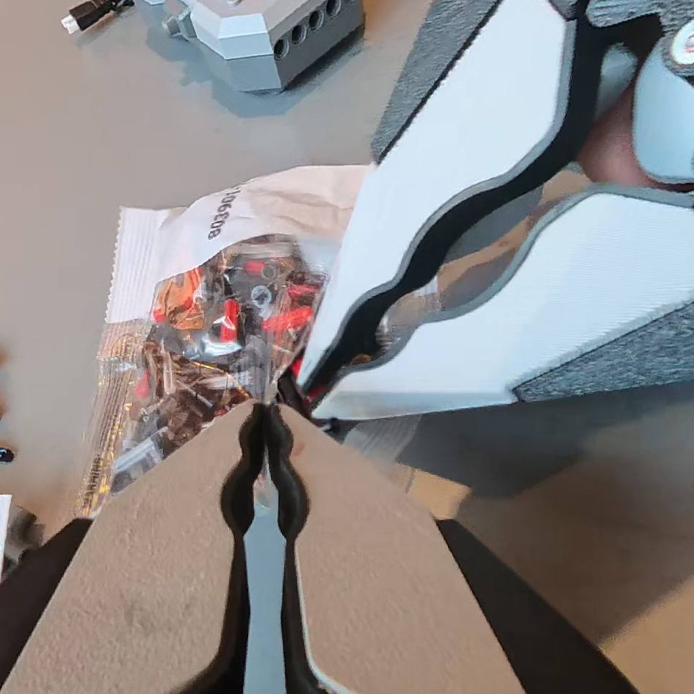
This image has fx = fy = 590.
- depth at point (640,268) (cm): 11.3
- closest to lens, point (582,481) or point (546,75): point (546,75)
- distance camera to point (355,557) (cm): 8.4
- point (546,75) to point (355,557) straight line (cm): 9.1
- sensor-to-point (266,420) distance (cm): 12.6
